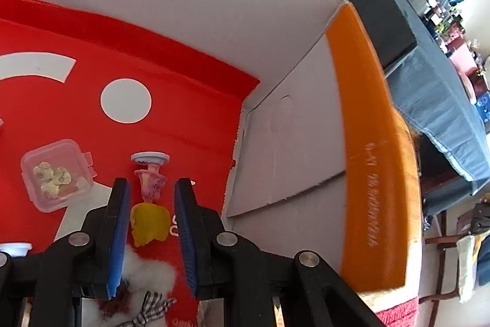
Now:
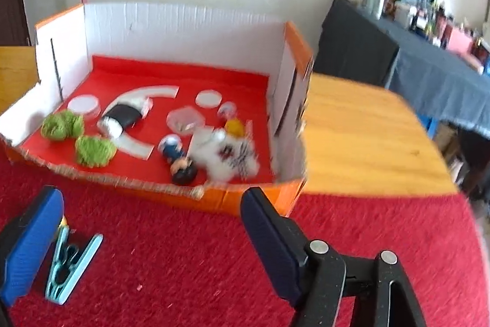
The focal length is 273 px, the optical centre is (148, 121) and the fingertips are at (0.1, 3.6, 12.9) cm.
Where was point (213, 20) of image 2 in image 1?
out of view
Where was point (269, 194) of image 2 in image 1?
out of view
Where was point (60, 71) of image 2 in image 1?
out of view
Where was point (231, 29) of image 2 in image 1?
out of view
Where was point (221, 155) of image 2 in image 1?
[103, 307]
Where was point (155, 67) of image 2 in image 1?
[44, 11]
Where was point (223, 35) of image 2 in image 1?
out of view
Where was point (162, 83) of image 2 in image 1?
[49, 48]
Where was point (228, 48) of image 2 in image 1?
[191, 4]
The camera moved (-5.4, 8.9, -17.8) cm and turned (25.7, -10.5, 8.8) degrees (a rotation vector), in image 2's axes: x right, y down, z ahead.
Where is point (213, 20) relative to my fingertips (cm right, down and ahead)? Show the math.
Same point in image 1: out of view, so can't triangulate
Estimated depth: about 31.3 cm
Right of the camera: about 8.1 cm
Down from the camera: about -12.4 cm
From the fingertips = (right, down, depth) - fingertips = (8.1, -12.4, 31.3) - (0.1, 3.6, 12.9) = (8.0, -16.0, 18.4) cm
Between the fingers? no
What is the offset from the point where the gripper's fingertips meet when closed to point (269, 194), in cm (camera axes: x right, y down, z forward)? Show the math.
Same point in image 1: out of view, so can't triangulate
Estimated depth: about 16.8 cm
Right of the camera: about 8.2 cm
Down from the camera: about 5.0 cm
From the fingertips = (right, down, depth) - fingertips = (8.2, 5.0, 16.8) - (0.1, 3.6, 12.9) = (8.1, 1.4, 3.9) cm
Between the fingers? no
